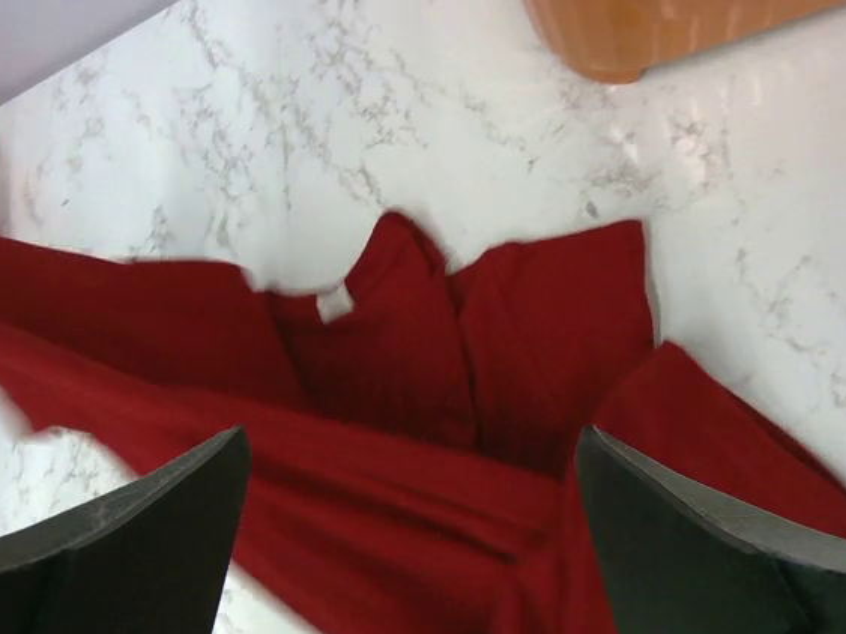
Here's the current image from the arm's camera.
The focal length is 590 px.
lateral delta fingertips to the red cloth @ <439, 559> Should be 0.6 inches right.
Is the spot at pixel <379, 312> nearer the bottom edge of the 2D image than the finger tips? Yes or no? No.
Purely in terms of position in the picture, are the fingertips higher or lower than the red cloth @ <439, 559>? The fingertips are higher in the picture.
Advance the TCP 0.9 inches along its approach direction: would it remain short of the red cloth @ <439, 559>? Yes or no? yes
